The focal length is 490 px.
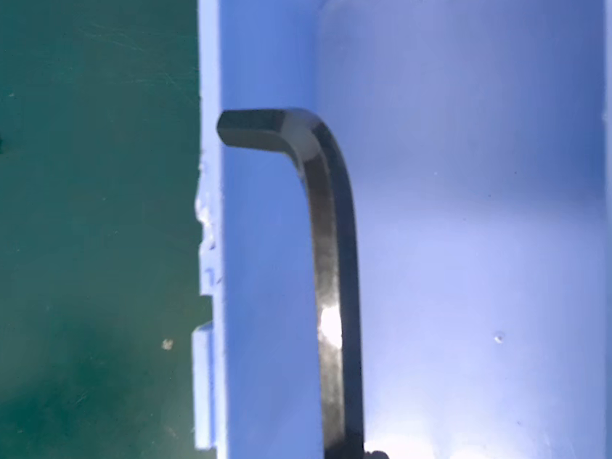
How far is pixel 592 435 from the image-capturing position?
16.6cm

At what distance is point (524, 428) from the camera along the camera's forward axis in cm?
17.3

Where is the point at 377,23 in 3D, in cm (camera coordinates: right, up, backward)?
(2.7, 7.3, -18.3)

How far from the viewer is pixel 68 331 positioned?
253mm

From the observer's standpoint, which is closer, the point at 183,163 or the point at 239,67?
the point at 239,67

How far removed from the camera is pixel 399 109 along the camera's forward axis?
182 millimetres

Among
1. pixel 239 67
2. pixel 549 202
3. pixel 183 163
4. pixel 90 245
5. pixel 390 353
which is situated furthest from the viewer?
pixel 90 245

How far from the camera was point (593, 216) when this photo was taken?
0.528 ft

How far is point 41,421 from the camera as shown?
264mm

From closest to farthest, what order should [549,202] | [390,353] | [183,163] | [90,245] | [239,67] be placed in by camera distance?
[239,67], [549,202], [390,353], [183,163], [90,245]

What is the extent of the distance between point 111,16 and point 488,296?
0.670ft

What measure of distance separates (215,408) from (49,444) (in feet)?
0.565

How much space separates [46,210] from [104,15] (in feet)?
0.312

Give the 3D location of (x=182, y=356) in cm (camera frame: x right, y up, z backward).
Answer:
(-5.6, -5.5, -22.8)

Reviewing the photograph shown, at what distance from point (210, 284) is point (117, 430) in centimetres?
14.8

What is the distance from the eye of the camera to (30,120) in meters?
0.253

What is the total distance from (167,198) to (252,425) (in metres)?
0.112

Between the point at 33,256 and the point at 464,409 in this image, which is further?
the point at 33,256

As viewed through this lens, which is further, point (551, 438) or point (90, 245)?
point (90, 245)

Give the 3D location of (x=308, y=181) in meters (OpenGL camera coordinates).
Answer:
(0.001, 0.008, -0.089)

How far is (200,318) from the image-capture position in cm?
22.4

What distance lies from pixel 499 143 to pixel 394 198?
4.2 cm

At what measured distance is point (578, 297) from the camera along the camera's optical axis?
6.47 inches
